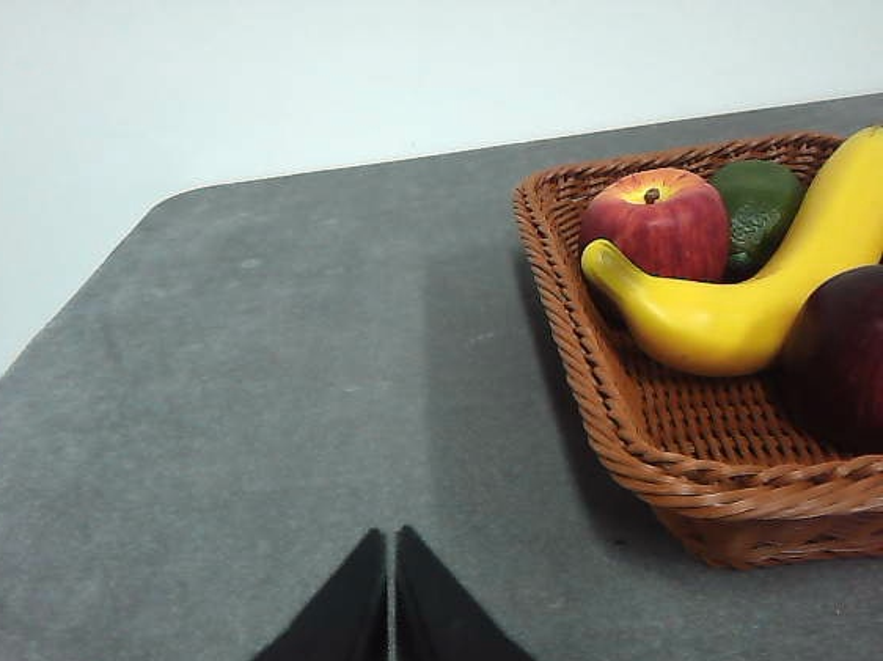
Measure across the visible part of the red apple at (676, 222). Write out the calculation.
Actual size ≈ 6.6 cm
Endpoints: (584, 211), (729, 229)
Size in the image = √((729 − 584)² + (229 − 211)²) = 146 px
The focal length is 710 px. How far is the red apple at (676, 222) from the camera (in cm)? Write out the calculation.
Depth = focal length × actual size ÷ size in the image = 710 × 6.6 ÷ 146 = 32.1 cm
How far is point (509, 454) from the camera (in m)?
0.31
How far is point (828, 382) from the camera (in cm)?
25.2
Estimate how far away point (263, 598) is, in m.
0.27
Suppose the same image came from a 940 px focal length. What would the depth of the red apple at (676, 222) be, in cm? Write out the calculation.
Depth = focal length × actual size ÷ size in the image = 940 × 6.6 ÷ 146 = 42.5 cm
